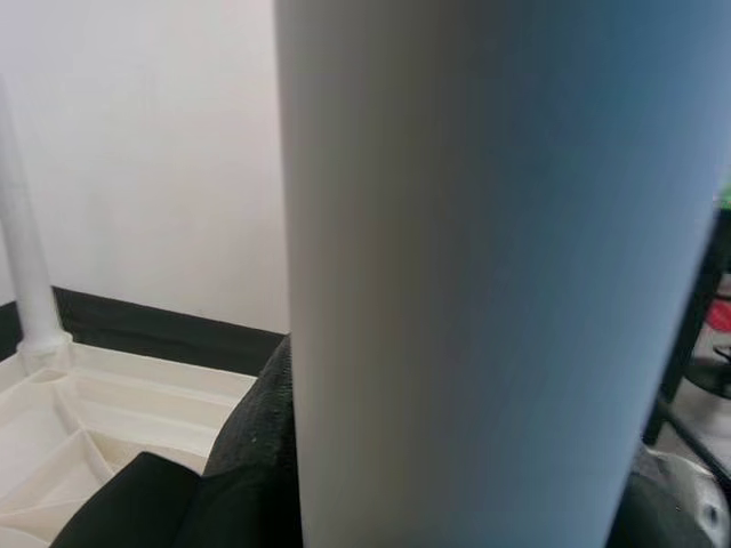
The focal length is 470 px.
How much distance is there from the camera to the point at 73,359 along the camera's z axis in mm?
562

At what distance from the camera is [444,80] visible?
1.78 inches

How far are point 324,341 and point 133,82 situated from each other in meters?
0.634

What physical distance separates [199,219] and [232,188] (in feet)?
0.215

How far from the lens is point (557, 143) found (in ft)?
0.147

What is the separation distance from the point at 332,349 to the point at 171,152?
0.612m

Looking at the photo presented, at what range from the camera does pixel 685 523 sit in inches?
2.45

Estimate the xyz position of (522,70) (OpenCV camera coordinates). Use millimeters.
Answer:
(15, -19, 43)

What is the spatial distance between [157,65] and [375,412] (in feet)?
2.058

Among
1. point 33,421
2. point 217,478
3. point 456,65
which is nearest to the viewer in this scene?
point 456,65

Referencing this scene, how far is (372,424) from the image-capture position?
0.061 metres

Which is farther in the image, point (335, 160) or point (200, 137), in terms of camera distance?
point (200, 137)

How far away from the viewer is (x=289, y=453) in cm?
7.0

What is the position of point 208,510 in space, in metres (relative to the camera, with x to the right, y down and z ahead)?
(-0.021, 0.031, 0.060)

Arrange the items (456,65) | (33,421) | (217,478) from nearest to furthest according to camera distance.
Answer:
(456,65), (217,478), (33,421)

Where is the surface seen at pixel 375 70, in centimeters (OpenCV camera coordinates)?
(0.1, -2.1, 4.8)

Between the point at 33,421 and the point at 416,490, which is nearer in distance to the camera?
the point at 416,490

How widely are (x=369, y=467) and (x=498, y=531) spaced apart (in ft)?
0.062

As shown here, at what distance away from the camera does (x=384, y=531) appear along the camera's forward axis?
0.218 feet

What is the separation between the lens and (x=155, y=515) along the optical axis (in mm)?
61

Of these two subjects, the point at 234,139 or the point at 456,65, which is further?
the point at 234,139

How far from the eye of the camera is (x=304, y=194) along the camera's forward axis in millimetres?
58
